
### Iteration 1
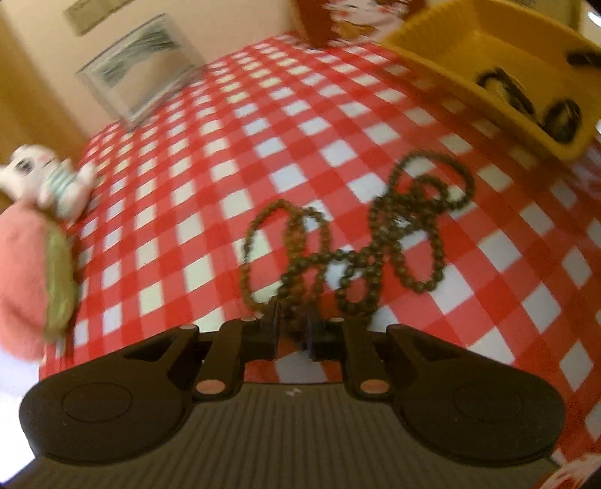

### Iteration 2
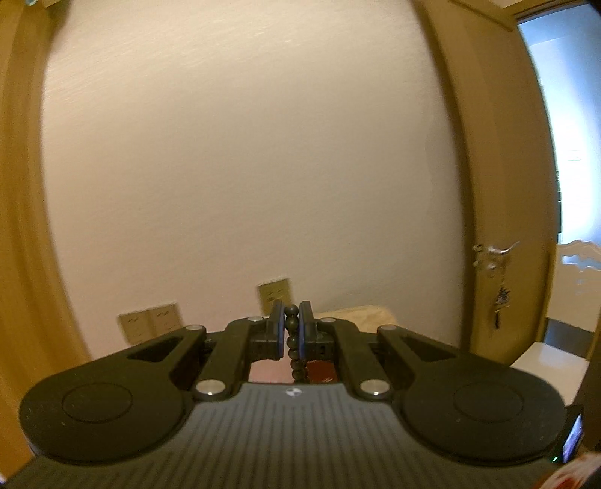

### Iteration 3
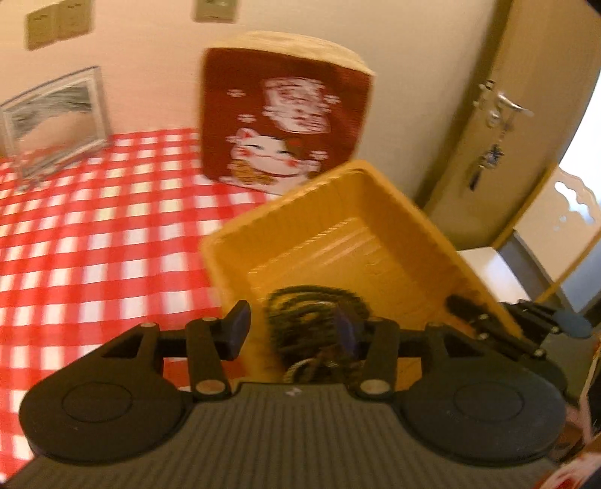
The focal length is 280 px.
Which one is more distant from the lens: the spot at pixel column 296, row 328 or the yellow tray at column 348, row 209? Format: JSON {"result": "yellow tray at column 348, row 209"}
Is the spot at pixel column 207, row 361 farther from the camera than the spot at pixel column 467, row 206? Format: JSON {"result": false}
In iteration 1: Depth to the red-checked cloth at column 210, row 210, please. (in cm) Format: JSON {"result_cm": 24.0}
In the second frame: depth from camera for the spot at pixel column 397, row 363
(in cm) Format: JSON {"result_cm": 7.3}
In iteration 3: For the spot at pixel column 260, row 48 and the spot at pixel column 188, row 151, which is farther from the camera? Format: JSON {"result": "spot at pixel column 188, row 151"}
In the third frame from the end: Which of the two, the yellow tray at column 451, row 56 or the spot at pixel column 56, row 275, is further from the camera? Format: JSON {"result": "yellow tray at column 451, row 56"}
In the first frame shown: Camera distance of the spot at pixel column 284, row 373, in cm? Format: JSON {"result_cm": 14.1}
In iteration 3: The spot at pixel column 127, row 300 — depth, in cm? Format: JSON {"result_cm": 26.4}
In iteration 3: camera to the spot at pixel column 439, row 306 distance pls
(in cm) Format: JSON {"result_cm": 25.1}
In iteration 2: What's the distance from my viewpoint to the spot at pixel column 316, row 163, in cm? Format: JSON {"result_cm": 72.5}
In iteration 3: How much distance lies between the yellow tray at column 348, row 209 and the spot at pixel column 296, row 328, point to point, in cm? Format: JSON {"result_cm": 15.3}
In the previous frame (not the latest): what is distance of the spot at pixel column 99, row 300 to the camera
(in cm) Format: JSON {"result_cm": 59.0}
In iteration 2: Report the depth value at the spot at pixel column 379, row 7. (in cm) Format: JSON {"result_cm": 73.6}
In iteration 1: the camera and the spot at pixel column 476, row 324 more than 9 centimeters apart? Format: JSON {"result": true}
